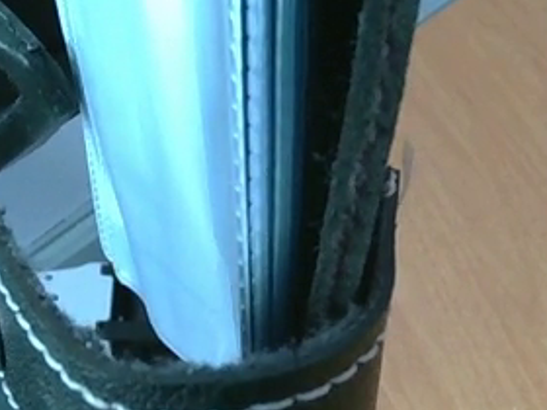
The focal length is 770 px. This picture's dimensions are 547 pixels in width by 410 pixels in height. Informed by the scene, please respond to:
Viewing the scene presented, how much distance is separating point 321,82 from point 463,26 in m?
0.652

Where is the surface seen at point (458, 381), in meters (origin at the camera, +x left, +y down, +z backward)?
(-0.123, 0.118, -0.508)

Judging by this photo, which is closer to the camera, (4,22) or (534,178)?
(4,22)

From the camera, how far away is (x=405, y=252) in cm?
58.6

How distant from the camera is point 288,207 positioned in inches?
2.67

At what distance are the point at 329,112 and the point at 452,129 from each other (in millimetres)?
579

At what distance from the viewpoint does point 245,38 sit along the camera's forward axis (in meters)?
0.065

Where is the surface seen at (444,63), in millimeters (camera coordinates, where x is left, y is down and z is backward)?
(-148, -122, -666)

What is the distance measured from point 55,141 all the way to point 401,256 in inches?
15.33

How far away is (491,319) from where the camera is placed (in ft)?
1.697

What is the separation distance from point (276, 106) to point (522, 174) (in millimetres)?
532

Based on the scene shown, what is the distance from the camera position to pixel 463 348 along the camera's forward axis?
517mm

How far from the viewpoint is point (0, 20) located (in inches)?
6.57

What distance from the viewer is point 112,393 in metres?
0.061

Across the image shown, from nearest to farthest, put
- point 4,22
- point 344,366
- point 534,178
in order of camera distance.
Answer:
1. point 344,366
2. point 4,22
3. point 534,178

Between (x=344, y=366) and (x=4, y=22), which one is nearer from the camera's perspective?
(x=344, y=366)

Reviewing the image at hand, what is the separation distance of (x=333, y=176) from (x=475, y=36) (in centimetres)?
63.8

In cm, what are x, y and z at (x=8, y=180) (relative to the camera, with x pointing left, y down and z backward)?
(27.5, -2.5, -80.1)

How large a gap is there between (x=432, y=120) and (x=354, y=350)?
59.5 centimetres

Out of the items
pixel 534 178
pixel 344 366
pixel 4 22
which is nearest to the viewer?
pixel 344 366

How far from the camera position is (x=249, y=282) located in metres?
0.074

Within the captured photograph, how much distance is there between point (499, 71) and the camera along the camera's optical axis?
2.061 ft
